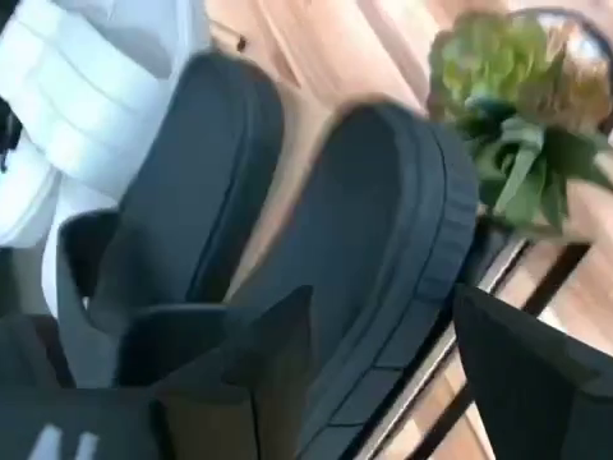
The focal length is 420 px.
**Question:** In terms of depth, which comes first from the camera: the point at [393, 99] or the point at [561, 440]? Tell me briefly.
**Answer:** Closer: the point at [561, 440]

**Question:** Depth reading at the point at [52, 222]? A rough figure will do. Tell me briefly.
**Answer:** It's 35 centimeters away.

**Question:** depth of the point at [565, 279] relative to the point at [362, 262], how much more
A rough figure will do. Tell me briefly.
**Answer:** The point at [565, 279] is farther by 13 centimeters.

**Question:** The point at [12, 22] is how far from the camera? A rough figure will do. Tell me briefly.
**Answer:** Roughly 32 centimeters from the viewpoint.

**Question:** Please report the distance between the lens and the point at [97, 214]. A rough figure will do. Tell me briefly.
**Answer:** It's roughly 26 centimeters from the lens.

